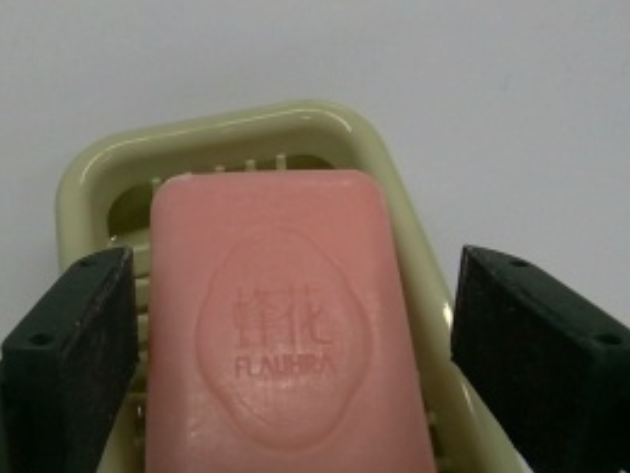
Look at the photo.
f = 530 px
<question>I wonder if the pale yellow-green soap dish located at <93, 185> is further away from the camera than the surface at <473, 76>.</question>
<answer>no</answer>
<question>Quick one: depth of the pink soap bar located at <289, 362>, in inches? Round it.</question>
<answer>approx. 4 inches</answer>
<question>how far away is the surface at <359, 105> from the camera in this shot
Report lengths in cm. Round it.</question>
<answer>approx. 18 centimeters</answer>
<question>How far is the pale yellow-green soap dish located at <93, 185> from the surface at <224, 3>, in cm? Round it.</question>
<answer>approx. 11 centimeters</answer>
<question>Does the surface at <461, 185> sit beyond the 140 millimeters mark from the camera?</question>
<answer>yes</answer>
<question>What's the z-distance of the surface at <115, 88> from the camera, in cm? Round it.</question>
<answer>approx. 18 centimeters</answer>
